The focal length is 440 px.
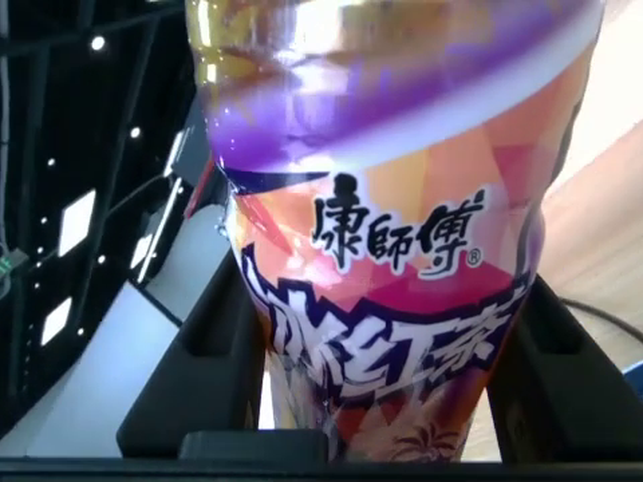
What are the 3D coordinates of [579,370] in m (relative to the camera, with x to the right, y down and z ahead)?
(0.046, 0.023, 0.076)

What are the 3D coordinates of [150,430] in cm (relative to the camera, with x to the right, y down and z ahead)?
(-2.6, 2.9, 6.8)

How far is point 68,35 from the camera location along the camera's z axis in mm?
2674

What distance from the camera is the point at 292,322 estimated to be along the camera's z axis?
0.077 m

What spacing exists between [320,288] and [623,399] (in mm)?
53

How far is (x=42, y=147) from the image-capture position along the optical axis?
9.880 ft

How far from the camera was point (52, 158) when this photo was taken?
3.139 meters

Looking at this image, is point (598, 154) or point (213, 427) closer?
point (213, 427)

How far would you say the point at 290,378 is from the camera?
0.088 metres

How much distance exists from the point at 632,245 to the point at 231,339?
13.40 inches

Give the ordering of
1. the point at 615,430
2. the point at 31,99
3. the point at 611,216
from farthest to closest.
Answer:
the point at 31,99 → the point at 611,216 → the point at 615,430

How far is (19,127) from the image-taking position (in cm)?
278.5

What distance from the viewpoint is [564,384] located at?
73mm

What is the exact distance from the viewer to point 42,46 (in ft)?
8.495

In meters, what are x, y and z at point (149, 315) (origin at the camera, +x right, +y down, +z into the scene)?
(-0.273, 0.119, 0.709)

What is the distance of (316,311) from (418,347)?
0.060 feet

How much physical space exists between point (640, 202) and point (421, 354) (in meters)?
0.353

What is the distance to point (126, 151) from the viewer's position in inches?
146.25

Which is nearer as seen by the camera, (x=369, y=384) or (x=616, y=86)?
(x=369, y=384)

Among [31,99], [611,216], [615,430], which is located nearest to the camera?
[615,430]

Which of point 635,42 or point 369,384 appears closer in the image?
point 369,384

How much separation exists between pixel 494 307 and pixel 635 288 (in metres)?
0.289
